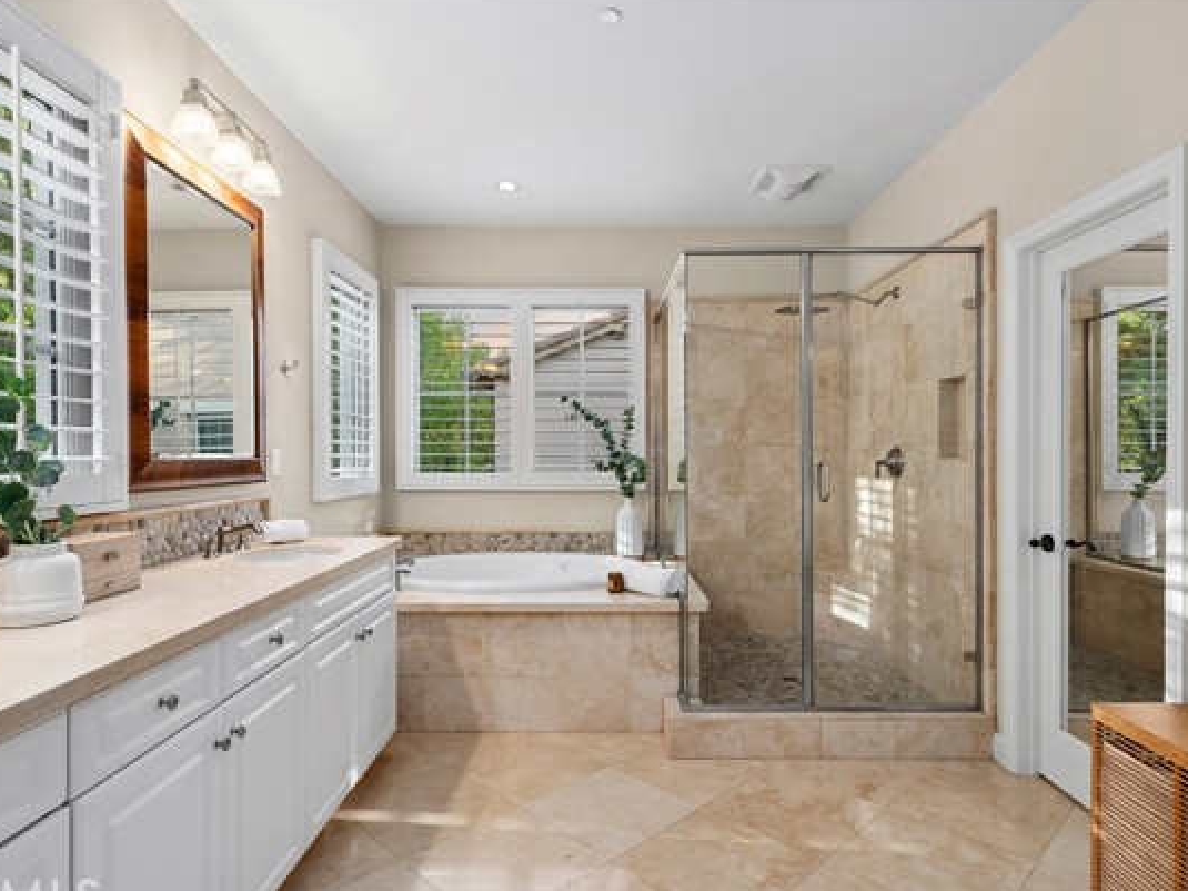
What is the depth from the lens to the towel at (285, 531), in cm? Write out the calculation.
Edges: (260, 533), (309, 530)
True span across the view ≈ 20.2 cm
Span in pixels = sqrt((309 - 260)^2 + (533 - 530)^2) = 49 px
Focal length ≈ 670 px
Depth = focal length * true span / span in pixels = 670 * 20.2 / 49 = 276.2 cm
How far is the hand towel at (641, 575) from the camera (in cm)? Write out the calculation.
Edges: (607, 575), (685, 583)
True span across the view ≈ 37.9 cm
Span in pixels = sqrt((685 - 607)^2 + (583 - 575)^2) = 78 px
Depth = focal length * true span / span in pixels = 670 * 37.9 / 78 = 325.6 cm
